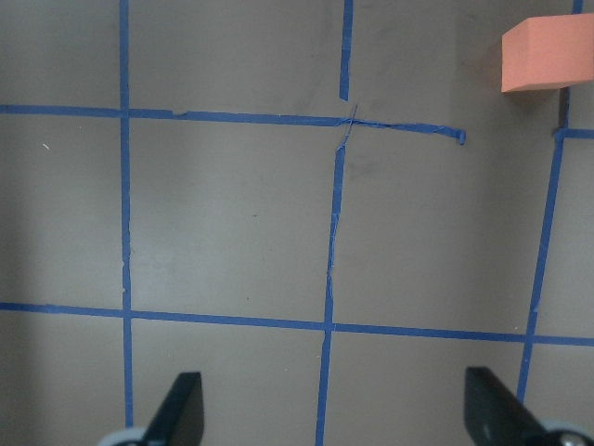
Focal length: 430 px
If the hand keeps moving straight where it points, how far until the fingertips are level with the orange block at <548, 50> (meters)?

0.264 m

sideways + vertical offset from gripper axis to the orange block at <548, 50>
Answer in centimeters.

22.0 cm right, then 19.1 cm up

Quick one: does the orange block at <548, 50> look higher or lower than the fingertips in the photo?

higher

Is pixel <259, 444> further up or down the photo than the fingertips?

down

